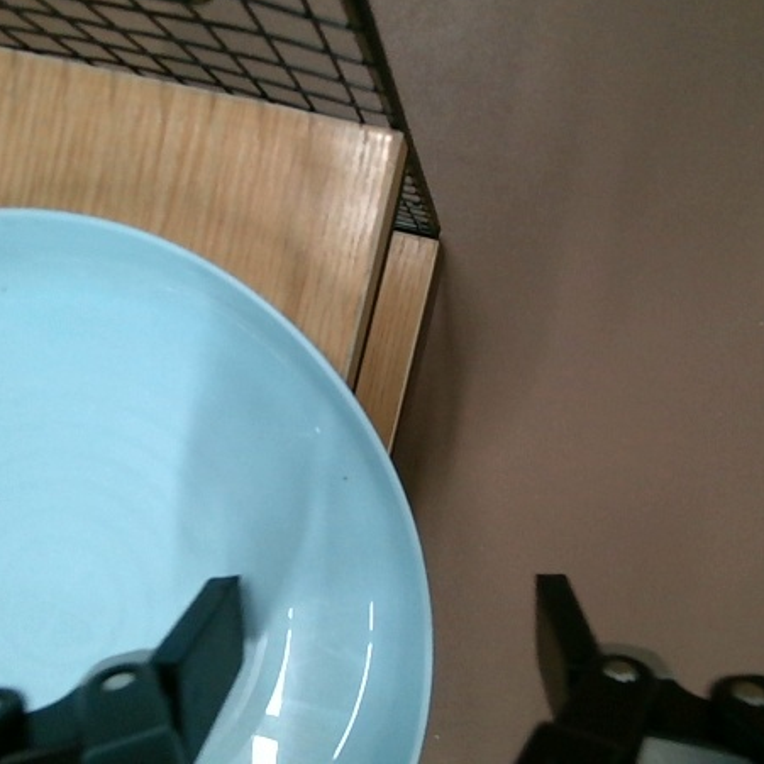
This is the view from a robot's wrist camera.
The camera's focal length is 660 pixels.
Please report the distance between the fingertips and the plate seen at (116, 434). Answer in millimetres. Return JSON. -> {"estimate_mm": 76}
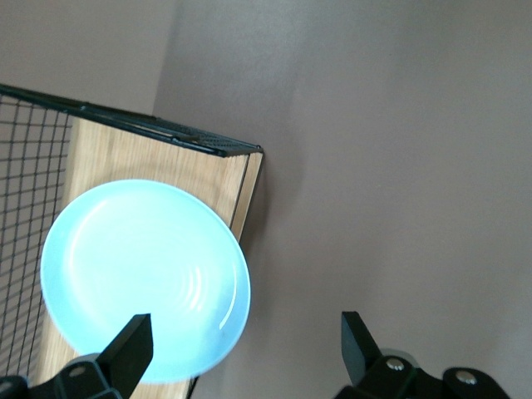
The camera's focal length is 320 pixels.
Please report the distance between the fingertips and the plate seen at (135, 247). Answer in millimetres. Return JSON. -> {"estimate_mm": 155}
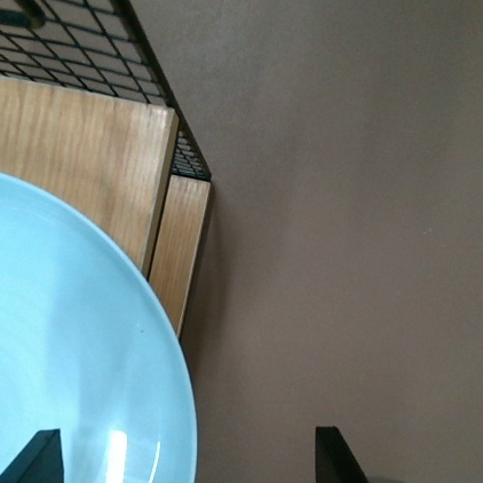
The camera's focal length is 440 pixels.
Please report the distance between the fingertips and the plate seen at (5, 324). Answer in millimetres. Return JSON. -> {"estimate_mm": 78}
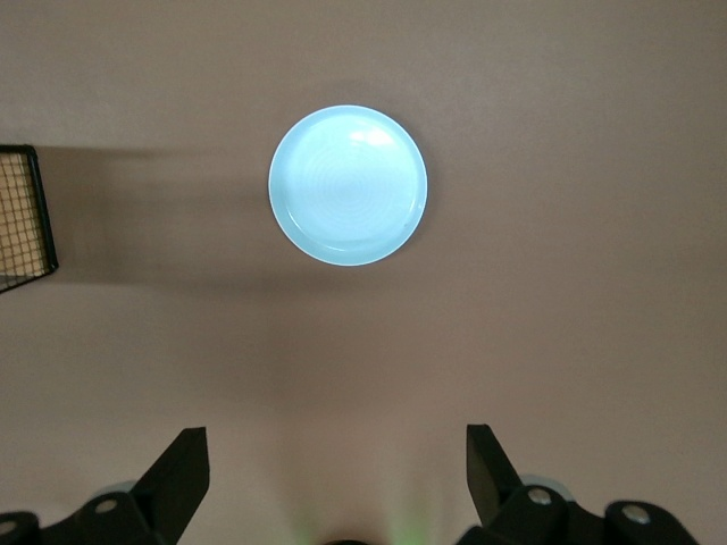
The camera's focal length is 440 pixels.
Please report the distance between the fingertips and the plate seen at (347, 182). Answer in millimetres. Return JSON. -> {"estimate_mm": 401}
